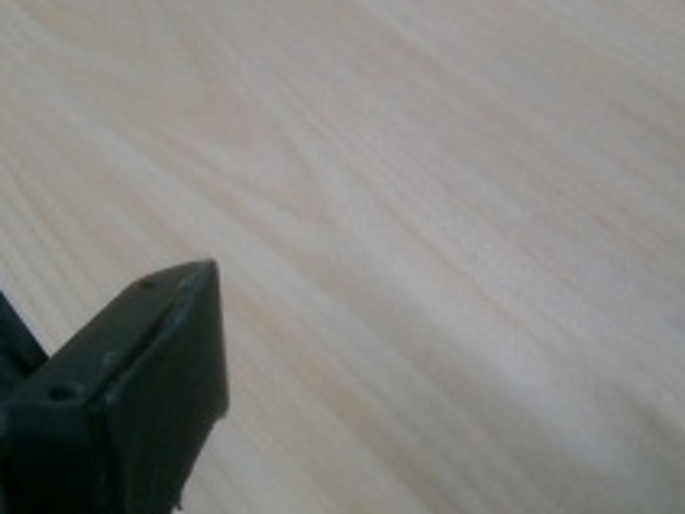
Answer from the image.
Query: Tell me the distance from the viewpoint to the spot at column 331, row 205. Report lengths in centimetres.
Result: ~15.8 cm
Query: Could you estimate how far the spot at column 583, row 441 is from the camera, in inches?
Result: ~4.9 in
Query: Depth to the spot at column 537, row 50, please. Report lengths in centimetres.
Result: ~16.4 cm
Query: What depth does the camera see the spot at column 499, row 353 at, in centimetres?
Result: ~13.5 cm
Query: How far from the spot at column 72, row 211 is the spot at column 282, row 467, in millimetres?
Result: ~82 mm
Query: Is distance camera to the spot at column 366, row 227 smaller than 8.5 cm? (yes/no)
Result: no
